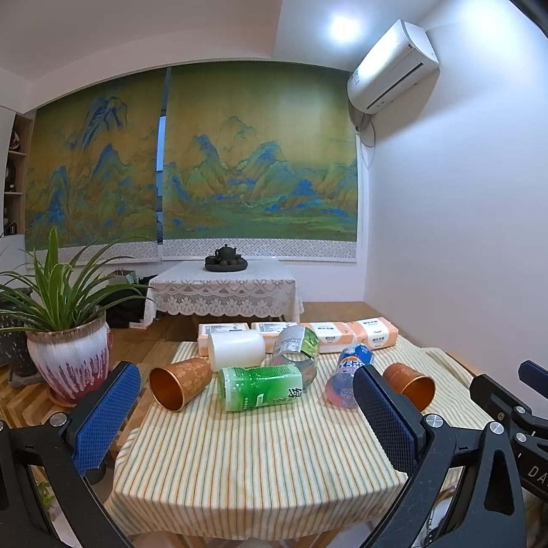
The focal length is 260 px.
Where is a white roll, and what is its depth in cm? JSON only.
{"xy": [230, 349], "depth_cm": 45.3}
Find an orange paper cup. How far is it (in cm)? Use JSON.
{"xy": [174, 394], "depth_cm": 38.0}
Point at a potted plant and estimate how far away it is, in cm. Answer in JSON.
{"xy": [61, 312], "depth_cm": 34.0}
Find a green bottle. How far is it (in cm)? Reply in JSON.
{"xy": [256, 387], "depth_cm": 34.9}
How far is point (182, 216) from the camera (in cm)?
184.4
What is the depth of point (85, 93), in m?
1.518
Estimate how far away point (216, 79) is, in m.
1.567
